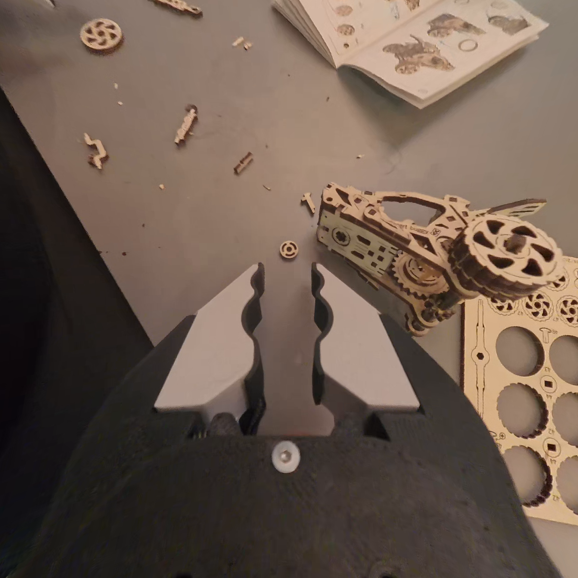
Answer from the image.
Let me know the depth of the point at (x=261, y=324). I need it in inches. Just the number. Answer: 6.4
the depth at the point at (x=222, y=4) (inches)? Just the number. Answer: 8.5
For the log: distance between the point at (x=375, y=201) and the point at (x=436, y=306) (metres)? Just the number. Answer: 0.065
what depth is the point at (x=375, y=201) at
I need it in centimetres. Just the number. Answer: 13.6
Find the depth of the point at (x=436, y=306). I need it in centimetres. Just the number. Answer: 12.7
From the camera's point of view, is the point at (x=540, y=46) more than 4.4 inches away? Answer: yes
